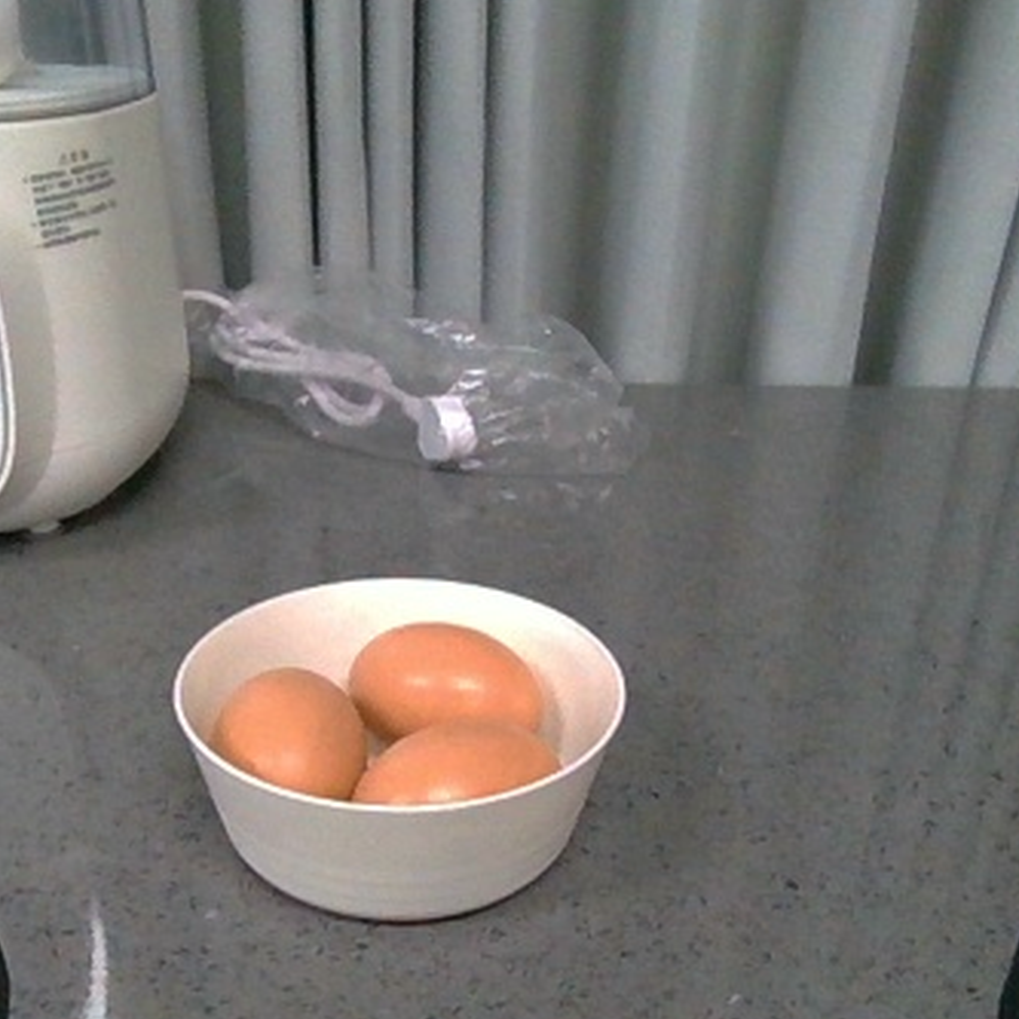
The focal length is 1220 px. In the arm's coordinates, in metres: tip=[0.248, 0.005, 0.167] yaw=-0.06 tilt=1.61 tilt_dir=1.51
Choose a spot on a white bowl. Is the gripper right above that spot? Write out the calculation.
White bowl: pixel (396, 836)
Going straight down, the gripper lands: below the picture
Offset right in the picture: about -0.008 m
Offset up in the picture: about 0.152 m
Picture right, in the arm's axes = (cos(yaw), sin(yaw)) = (cos(-0.06), sin(-0.06)) = (0.998, -0.060)
Picture up, in the arm's axes = (-sin(yaw), cos(yaw)) = (0.060, 0.998)
Move = offset right * picture right + offset up * picture up = -0.008 * (0.998, -0.060) + 0.152 * (0.060, 0.998) = (0.001, 0.152) m
Target = tip + move = (0.248, 0.005) + (0.001, 0.152) = (0.249, 0.157) m
Length of the move = sqrt(0.001^2 + 0.152^2) = 0.152 m
Lined up (within 0.02 m)? 0.152 >= 0.02, so no
